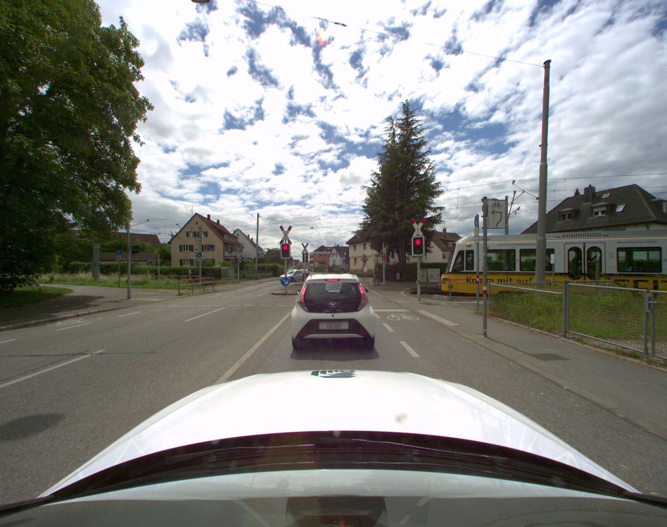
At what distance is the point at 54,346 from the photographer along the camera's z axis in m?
5.56

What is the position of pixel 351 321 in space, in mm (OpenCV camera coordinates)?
(335, 1075, 5015)

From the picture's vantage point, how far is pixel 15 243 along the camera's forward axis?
41.2 feet

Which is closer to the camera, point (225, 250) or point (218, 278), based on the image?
point (218, 278)

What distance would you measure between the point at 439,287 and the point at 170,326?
14.2 meters

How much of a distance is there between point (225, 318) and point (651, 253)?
1880 centimetres

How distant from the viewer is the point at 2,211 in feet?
28.2

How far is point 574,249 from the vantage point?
44.9ft

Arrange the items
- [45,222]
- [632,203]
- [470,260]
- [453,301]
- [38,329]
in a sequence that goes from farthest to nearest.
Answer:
[632,203] > [470,260] > [453,301] > [45,222] > [38,329]

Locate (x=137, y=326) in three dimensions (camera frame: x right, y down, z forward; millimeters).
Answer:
(-5567, 1766, 7491)

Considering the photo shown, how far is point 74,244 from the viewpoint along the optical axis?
51.5m

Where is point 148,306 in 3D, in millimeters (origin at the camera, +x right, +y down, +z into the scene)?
(-8588, 1945, 12235)

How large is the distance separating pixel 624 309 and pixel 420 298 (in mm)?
8967

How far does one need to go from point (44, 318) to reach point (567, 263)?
2314cm

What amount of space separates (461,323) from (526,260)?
11.1 metres

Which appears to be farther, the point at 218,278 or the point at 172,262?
the point at 172,262

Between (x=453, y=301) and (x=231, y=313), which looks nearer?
(x=231, y=313)

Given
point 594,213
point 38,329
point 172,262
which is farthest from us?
point 172,262

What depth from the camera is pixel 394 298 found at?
14756 millimetres

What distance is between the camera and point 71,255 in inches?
591

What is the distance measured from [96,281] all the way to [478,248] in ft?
102

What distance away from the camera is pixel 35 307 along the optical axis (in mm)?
10709

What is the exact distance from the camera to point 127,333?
6.60 m
